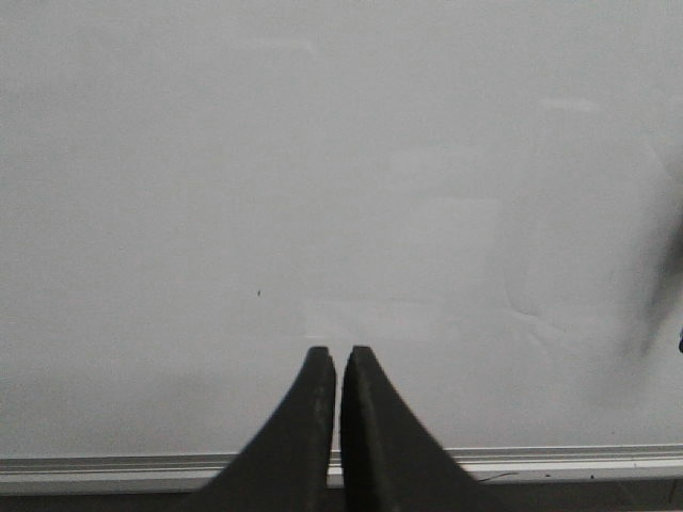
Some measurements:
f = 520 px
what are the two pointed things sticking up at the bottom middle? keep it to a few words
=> the gripper's fingers
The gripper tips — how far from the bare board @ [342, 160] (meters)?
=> 0.119 m.
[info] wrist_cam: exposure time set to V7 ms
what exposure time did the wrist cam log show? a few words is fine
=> V7 ms
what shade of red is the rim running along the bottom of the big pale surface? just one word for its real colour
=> grey
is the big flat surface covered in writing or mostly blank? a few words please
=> mostly blank, a few small marks
